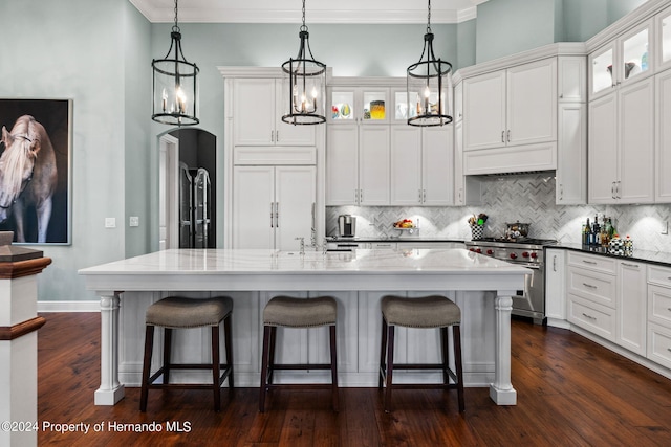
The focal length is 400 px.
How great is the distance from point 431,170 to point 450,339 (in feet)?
9.57

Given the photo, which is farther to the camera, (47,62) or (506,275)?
(47,62)

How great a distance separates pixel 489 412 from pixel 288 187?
3.36 metres

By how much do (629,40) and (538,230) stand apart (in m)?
2.23

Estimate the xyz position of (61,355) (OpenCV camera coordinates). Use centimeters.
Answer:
(-237, 114, 346)

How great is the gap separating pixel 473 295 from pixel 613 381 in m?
1.28

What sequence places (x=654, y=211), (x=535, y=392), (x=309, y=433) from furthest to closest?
1. (x=654, y=211)
2. (x=535, y=392)
3. (x=309, y=433)

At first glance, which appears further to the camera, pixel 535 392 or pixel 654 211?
pixel 654 211

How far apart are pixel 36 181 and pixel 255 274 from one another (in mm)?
3813

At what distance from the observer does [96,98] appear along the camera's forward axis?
4.79 m

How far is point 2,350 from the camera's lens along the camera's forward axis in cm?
104

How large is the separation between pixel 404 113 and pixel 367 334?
3365 millimetres

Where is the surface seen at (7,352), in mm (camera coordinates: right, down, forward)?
(-851, 335, 1038)

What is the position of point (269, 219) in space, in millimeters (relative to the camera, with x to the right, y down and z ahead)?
(-818, -52, 4988)

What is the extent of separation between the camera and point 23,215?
184 inches

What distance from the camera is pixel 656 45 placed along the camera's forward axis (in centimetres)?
337

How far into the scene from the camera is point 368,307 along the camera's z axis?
2.83 meters

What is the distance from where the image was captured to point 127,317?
9.19 feet

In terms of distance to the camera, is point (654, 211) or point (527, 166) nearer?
point (654, 211)

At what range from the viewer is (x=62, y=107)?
15.6ft

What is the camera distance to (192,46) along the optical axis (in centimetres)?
550

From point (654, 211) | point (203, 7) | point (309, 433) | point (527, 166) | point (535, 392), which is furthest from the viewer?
point (203, 7)

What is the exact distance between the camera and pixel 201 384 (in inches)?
102
